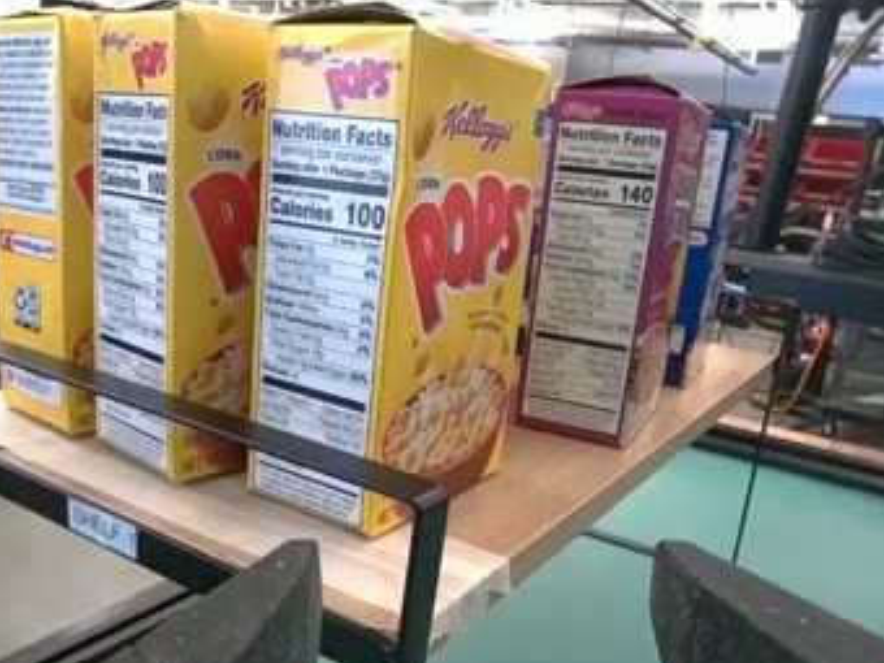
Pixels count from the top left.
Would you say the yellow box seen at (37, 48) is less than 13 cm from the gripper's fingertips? no
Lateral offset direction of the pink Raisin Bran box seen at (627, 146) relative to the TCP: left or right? right
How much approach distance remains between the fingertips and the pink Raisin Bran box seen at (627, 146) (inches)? 7.7 in
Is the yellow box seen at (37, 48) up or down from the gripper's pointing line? up
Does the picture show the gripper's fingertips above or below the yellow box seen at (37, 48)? below
